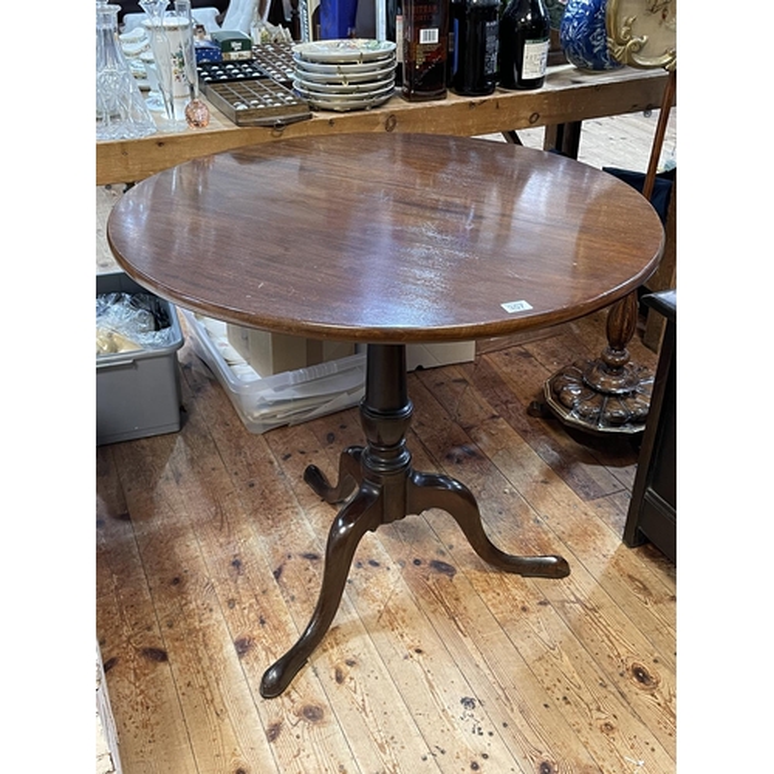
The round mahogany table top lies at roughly 2.1 meters from the camera.
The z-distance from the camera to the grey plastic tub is 2.8 meters.
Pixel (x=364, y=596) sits 2.5 meters from the camera.
